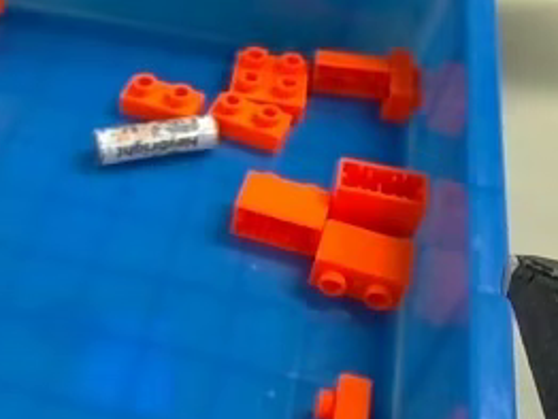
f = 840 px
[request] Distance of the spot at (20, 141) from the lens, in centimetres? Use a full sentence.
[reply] The estimated depth of the spot at (20, 141) from the camera is 31.5 cm.
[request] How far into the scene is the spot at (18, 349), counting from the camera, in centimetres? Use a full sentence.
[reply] From the viewpoint of this photo, the spot at (18, 349) is 25.2 cm away.
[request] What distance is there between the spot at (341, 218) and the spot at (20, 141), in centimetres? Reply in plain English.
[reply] Straight-line distance, the spot at (341, 218) to the spot at (20, 141): 12.4 cm.
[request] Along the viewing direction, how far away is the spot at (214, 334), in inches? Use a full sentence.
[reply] The camera sees the spot at (214, 334) at a depth of 10.5 in.
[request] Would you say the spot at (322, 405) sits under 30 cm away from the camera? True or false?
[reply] true
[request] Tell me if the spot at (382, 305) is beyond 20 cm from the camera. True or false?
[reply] true
